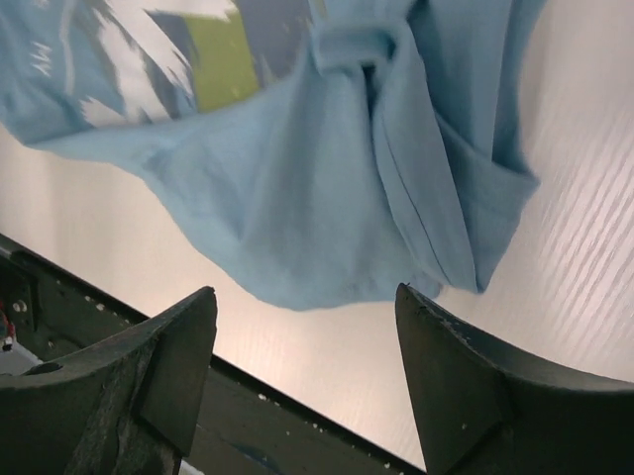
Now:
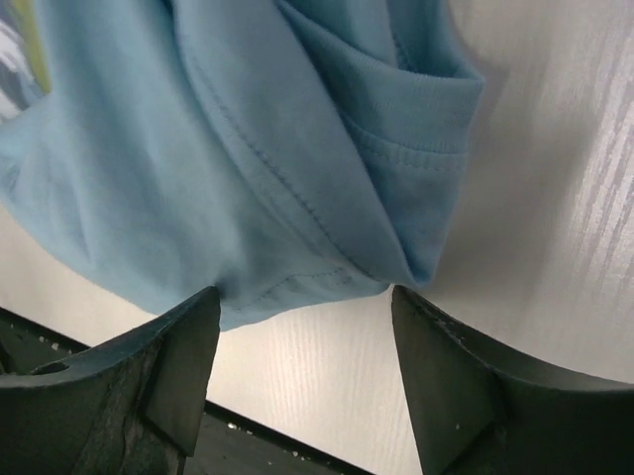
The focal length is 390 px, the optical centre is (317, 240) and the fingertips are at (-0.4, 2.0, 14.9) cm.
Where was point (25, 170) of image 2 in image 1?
[180, 162]
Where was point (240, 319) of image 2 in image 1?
[322, 303]
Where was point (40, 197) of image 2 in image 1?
[194, 184]
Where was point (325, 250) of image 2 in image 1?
[430, 265]
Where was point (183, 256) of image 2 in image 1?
[305, 248]
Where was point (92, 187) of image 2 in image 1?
[271, 189]
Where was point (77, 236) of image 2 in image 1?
[233, 219]
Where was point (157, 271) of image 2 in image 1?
[284, 256]
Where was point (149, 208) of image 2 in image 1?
[300, 212]
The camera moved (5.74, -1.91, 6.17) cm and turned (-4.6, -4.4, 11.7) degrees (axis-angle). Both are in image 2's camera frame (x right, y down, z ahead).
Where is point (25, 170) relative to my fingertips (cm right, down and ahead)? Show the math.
Match in image 1: (180, 162)
Lens distortion: small
With the camera's turn undone = (180, 162) rotated by (4.6, 4.4, -11.7) degrees = (195, 158)
Parallax in x = 195 - 25 = 170 px
Pixels from centre = 195 - 317 = -122 px
Depth = (focal length * move right - pixels from centre * move ahead) / parallax = (390 * 5.74 - (-122) * 6.17) / 170 = (2238.6 - (-752.74)) / 170 = 2991.34 / 170 = 17.6 cm
Right of the camera: about -13.4 cm
Down from the camera: about -3.2 cm
Offset = (right, down, depth) - fingertips = (-13.4, -3.2, 17.6) - (-0.4, 2.0, 14.9) = (-13.0, -5.2, 2.7) cm
Between the fingers? no
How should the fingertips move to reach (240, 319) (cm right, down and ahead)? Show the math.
Match in image 1: (322, 303)
Lens distortion: small
With the camera's turn undone = (322, 303) rotated by (4.6, 4.4, -11.7) degrees = (361, 266)
Parallax in x = 361 - 240 = 121 px
Pixels from centre = 361 - 317 = 44 px
Depth = (focal length * move right - pixels from centre * move ahead) / parallax = (390 * 5.74 - 44 * 6.17) / 121 = (2238.6 - 271.48) / 121 = 1967.12 / 121 = 16.3 cm
Right of the camera = (x - centre x) * depth / focal length = (240 - 317) * 16.3 / 390 = -3.2 cm
Down from the camera = (y - centre y) * depth / focal length = (319 - 240) * 16.3 / 390 = 3.3 cm
Offset = (right, down, depth) - fingertips = (-3.2, 3.3, 16.3) - (-0.4, 2.0, 14.9) = (-2.8, 1.3, 1.4) cm
Between the fingers? no
